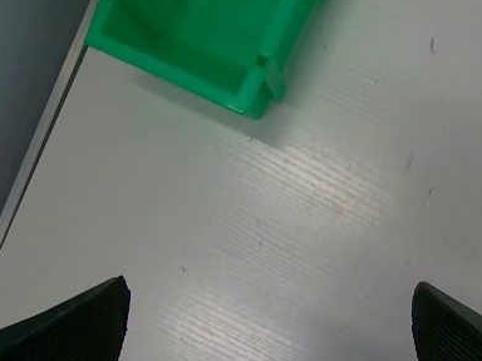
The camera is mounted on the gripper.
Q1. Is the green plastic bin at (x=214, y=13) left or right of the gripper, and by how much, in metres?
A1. left 0.055 m

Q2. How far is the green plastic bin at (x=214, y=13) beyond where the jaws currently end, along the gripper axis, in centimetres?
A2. 29.5 cm

